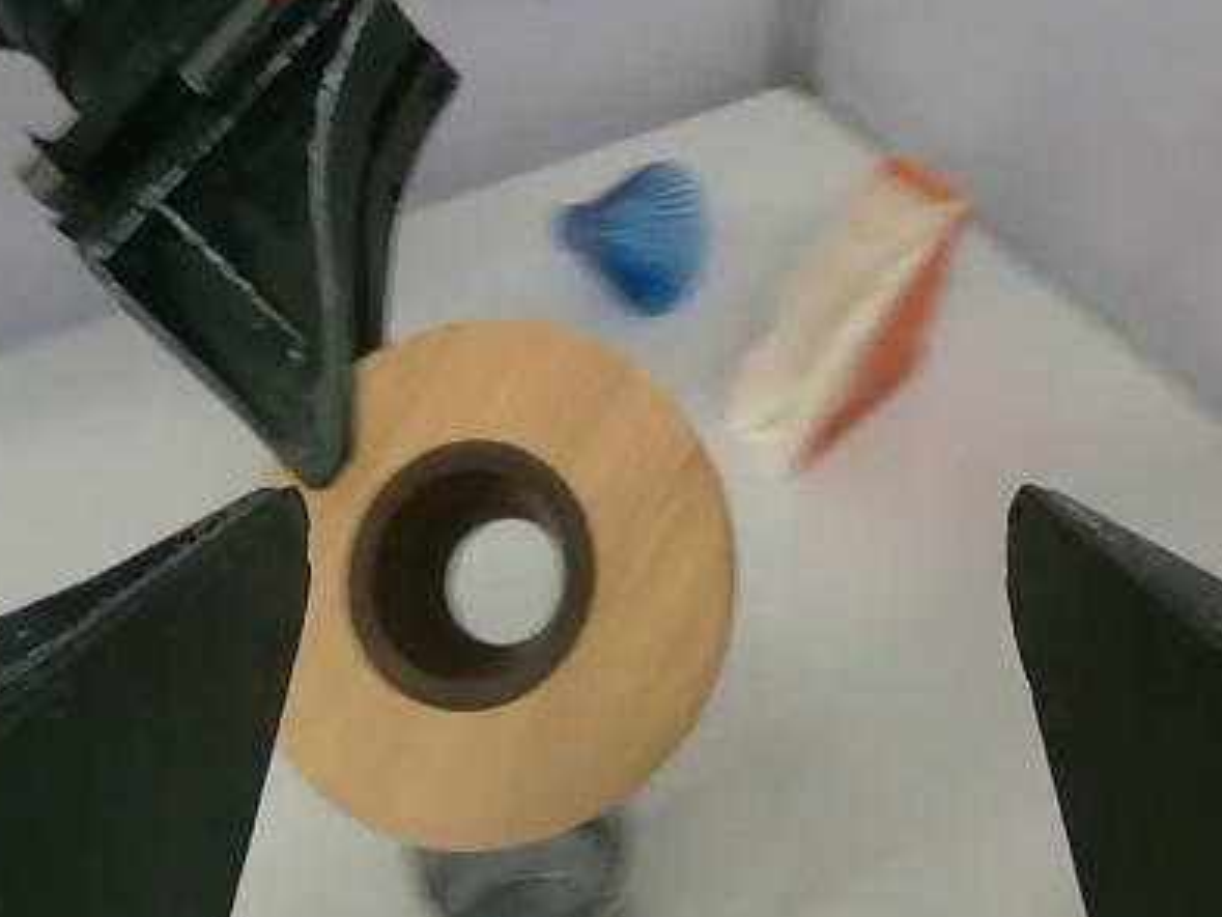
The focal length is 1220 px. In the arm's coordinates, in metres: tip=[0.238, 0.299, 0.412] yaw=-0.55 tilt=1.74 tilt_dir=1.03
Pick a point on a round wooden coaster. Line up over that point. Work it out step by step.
Round wooden coaster: at (452, 741)
Where the gripper would land: below the picture
Error right in the picture ≈ -0.040 m
Error up in the picture ≈ 0.047 m
Picture right, in the arm's axes = (cos(yaw), sin(yaw)) = (cos(-0.55), sin(-0.55)) = (0.853, -0.523)
Picture up, in the arm's axes = (-sin(yaw), cos(yaw)) = (0.523, 0.853)
Move = error right × picture right + error up × picture up = -0.040 × (0.853, -0.523) + 0.047 × (0.523, 0.853) = (-0.010, 0.061) m
Target = tip + move = (0.238, 0.299) + (-0.010, 0.061) = (0.228, 0.360) m
Length of the move = √((-0.010)² + 0.061²) = 0.062 m
Lined up before moving (within 0.02 m)? 0.062 ≥ 0.02, so no
